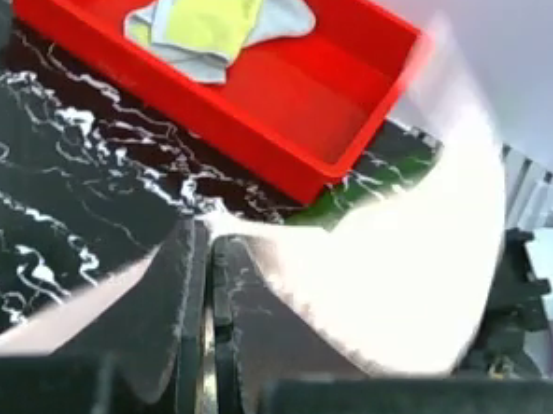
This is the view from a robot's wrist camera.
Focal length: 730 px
does the spot at column 525, row 82 sit closer to the lens than the spot at column 533, row 286 does
Write 1 for yes and 0 for no.
0
Along the viewing direction, how far away is the spot at column 226, row 327? Answer in a sentence.
I'd say 3.6 in.
farther from camera: the spot at column 139, row 185 or the spot at column 411, row 153? Tell me briefly.
The spot at column 411, row 153.
How far away does the spot at column 213, row 129 sit from the point where this was shot? Tell me briefly.
29.8 in or so.
Estimate how far from the lens the spot at column 124, row 17 is. Tell me briefly.
Estimated at 33.7 in.
Roughly how far is the spot at column 124, row 17 from the spot at column 213, row 129 in the actual scene? Answer in a sentence.
That's roughly 8.4 in.
How far is the spot at column 226, row 327 located from the spot at column 533, row 286? Tell me briefly.
About 21.5 in.
